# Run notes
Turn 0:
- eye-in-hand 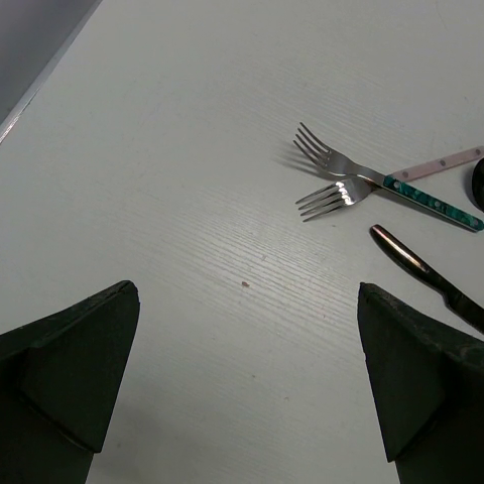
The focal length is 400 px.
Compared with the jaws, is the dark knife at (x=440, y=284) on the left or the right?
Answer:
right
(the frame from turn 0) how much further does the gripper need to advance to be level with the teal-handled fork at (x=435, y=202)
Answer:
approximately 0.193 m
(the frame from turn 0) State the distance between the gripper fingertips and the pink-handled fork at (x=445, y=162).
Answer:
approximately 0.332 m
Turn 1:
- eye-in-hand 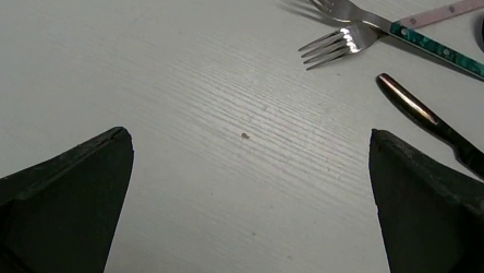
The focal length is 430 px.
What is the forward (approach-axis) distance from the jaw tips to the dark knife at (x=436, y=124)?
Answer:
approximately 0.139 m
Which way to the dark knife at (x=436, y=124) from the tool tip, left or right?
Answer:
right
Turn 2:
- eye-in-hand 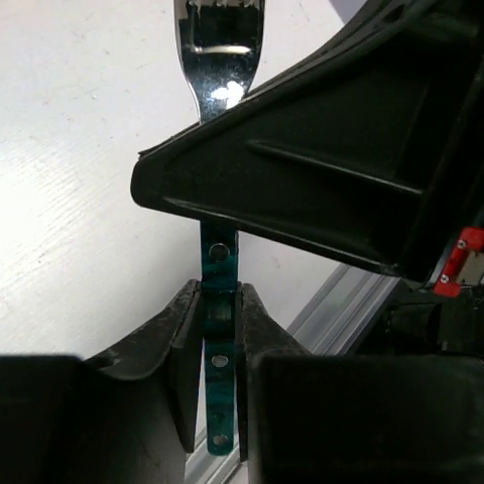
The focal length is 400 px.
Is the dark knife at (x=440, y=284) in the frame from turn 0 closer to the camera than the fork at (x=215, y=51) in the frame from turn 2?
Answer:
no
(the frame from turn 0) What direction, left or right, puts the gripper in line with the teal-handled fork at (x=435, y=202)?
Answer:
right
